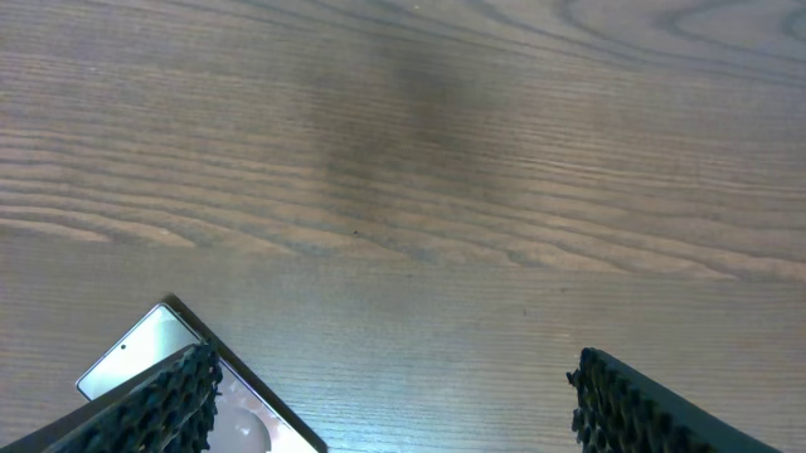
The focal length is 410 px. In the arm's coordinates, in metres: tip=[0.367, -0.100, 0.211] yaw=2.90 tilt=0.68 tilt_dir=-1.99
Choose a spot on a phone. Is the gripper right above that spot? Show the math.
Phone: pixel (258, 427)
Spot straight below the gripper: (364, 332)
Offset right in the image: about -0.070 m
Offset up in the image: about -0.063 m
Image right, in the arm's axes = (cos(yaw), sin(yaw)) = (cos(2.90), sin(2.90)) = (-0.971, 0.239)
Image up, in the arm's axes = (-sin(yaw), cos(yaw)) = (-0.239, -0.971)
Move = offset right * image right + offset up * image up = -0.070 * (-0.971, 0.239) + (-0.063) * (-0.239, -0.971) = (0.083, 0.044) m
Target = tip + move = (0.367, -0.100) + (0.083, 0.044) = (0.450, -0.056) m
Distance to move = sqrt(0.083^2 + 0.044^2) = 0.094 m
Lined up (within 0.02 m)? 0.094 >= 0.02, so no
